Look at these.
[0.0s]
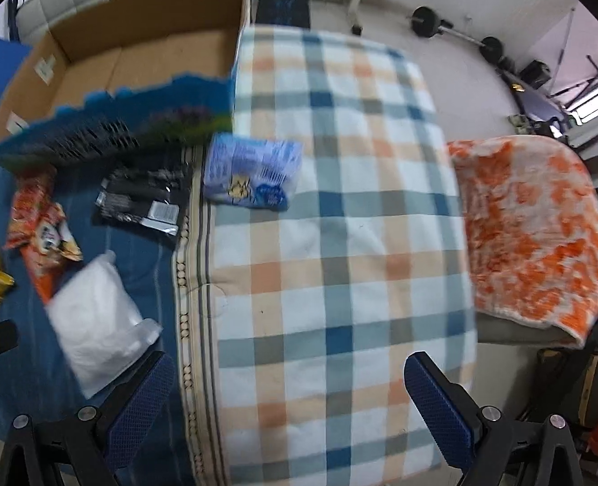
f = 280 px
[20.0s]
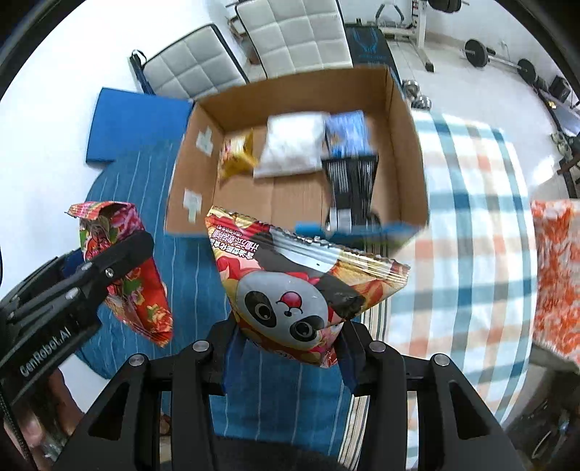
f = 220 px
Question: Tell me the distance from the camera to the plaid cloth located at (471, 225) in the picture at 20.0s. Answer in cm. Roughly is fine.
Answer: approx. 29 centimeters

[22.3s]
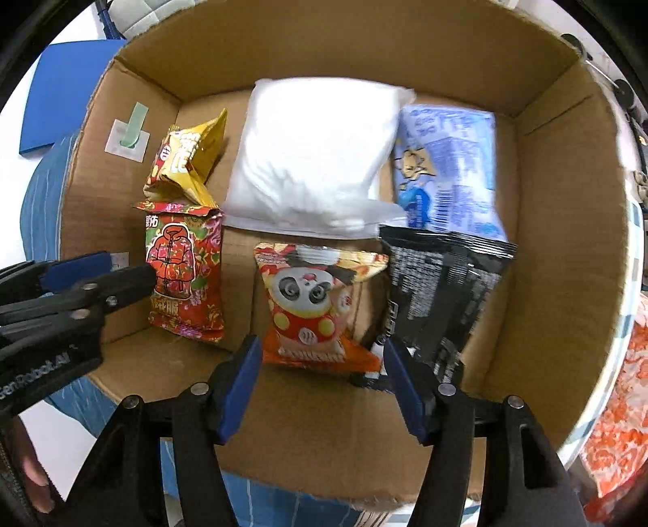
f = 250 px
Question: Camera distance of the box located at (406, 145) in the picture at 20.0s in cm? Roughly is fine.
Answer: approx. 26 centimeters

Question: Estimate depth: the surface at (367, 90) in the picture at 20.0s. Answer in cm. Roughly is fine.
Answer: approx. 31 centimeters

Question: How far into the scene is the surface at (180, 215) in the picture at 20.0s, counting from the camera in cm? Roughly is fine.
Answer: approx. 35 centimeters

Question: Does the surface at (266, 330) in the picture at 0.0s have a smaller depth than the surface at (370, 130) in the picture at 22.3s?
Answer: no

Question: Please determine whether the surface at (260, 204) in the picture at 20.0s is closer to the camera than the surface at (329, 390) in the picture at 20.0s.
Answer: no

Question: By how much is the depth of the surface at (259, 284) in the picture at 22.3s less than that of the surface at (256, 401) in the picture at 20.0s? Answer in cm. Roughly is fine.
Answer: 13 centimeters

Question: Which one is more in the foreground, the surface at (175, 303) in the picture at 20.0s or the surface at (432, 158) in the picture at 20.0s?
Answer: the surface at (432, 158) in the picture at 20.0s

